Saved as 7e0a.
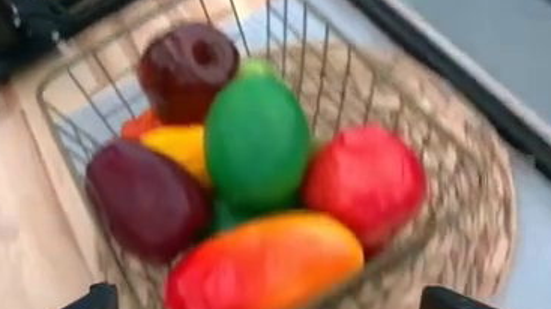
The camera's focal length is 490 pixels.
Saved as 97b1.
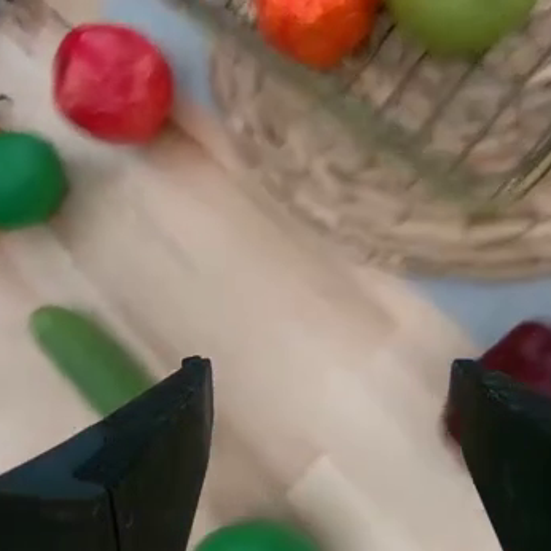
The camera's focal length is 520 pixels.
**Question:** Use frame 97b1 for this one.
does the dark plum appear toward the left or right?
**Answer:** Right.

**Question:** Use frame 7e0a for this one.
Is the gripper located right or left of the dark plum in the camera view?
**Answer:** Right.

